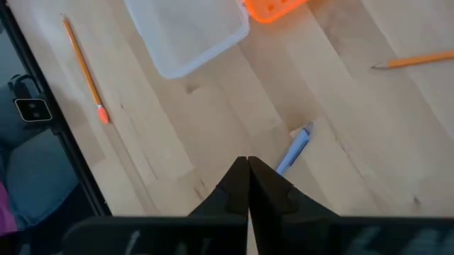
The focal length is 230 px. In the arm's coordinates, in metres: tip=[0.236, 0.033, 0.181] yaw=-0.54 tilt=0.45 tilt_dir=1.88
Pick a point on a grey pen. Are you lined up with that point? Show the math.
Grey pen: at (294, 149)
Spot straight below the gripper: (287, 133)
Offset right in the image ≈ 0.009 m
Offset up in the image ≈ -0.019 m
Image right, in the arm's axes = (cos(yaw), sin(yaw)) = (cos(-0.54), sin(-0.54)) = (0.858, -0.514)
Image up, in the arm's axes = (-sin(yaw), cos(yaw)) = (0.514, 0.858)
Move = offset right × image right + offset up × image up = 0.009 × (0.858, -0.514) + (-0.019) × (0.514, 0.858) = (-0.002, -0.021) m
New position = tip + move = (0.236, 0.033) + (-0.002, -0.021) = (0.234, 0.012) m
Length of the move = √((-0.002)² + (-0.021)²) = 0.021 m
Lined up (within 0.02 m)? 0.021 ≥ 0.02, so no
